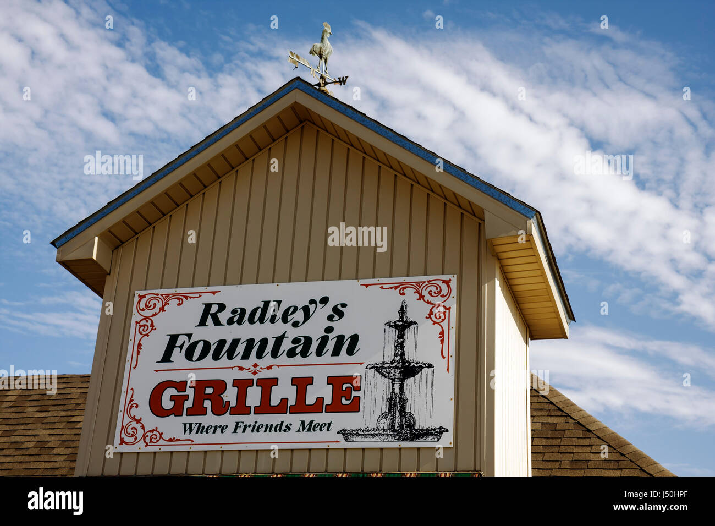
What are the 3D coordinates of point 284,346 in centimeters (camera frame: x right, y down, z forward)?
(-93, 106, 1095)

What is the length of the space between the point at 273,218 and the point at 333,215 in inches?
34.1

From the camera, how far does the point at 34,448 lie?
685 inches

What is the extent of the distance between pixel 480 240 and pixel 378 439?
9.14ft

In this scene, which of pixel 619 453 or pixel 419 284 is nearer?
pixel 419 284

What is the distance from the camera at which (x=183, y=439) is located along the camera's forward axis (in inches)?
426

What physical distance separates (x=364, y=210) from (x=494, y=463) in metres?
3.66

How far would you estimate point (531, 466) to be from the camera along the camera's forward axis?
14148 millimetres

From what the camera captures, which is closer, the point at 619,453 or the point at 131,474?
the point at 131,474

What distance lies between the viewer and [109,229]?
11945mm

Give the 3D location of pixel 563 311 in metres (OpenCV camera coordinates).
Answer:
(3.03, 0.72, 12.70)

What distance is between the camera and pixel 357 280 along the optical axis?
11.0m

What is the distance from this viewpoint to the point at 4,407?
19.0 meters

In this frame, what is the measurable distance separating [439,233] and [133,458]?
482 cm

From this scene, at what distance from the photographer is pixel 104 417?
1122 centimetres

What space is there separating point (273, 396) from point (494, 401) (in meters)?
2.73

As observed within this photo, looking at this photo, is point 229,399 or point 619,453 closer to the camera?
point 229,399

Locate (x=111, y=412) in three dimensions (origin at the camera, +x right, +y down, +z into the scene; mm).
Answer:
(-3197, 1940, 11211)

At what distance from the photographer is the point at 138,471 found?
1084 cm
